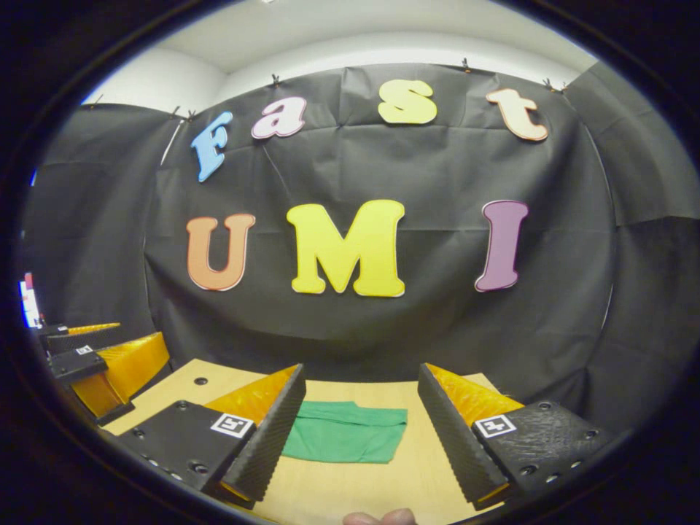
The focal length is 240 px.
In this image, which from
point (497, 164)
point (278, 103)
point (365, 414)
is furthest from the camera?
point (278, 103)

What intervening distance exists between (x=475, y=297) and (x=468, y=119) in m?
0.698

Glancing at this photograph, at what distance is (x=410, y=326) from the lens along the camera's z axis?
2.202 feet

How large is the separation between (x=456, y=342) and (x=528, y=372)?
32.3 centimetres

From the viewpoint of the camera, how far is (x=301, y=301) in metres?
0.715

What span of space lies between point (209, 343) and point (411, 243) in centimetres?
89.2

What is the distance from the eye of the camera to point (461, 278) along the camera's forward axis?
61.5 centimetres

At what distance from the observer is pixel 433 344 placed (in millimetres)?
673

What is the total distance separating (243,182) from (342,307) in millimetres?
612

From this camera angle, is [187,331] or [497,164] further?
[187,331]

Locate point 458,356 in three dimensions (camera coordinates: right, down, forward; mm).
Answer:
(362, 357, 663)

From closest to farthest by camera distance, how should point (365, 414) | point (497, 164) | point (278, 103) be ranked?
point (365, 414)
point (497, 164)
point (278, 103)

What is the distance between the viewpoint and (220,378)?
0.634 m

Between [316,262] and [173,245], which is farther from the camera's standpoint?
[173,245]

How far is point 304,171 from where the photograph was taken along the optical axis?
0.696 m

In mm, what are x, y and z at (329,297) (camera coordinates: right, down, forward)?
(-64, 122, 701)

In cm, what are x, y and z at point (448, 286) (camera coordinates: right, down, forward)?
(28.2, 7.9, 62.5)

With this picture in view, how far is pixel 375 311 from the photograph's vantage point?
26.57 inches

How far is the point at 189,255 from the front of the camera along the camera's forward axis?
0.757m

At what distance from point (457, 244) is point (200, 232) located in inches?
35.21

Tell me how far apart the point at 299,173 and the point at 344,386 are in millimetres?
810

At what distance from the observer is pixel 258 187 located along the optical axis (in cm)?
73.3

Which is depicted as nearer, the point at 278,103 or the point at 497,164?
the point at 497,164
